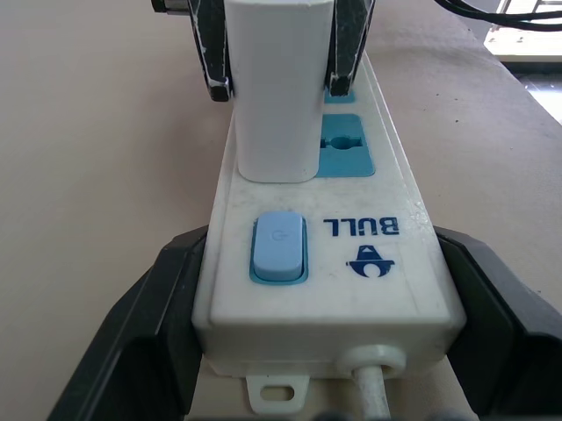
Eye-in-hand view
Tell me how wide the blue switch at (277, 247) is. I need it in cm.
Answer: 1.2 centimeters
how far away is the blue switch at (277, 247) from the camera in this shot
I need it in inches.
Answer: 3.2 inches
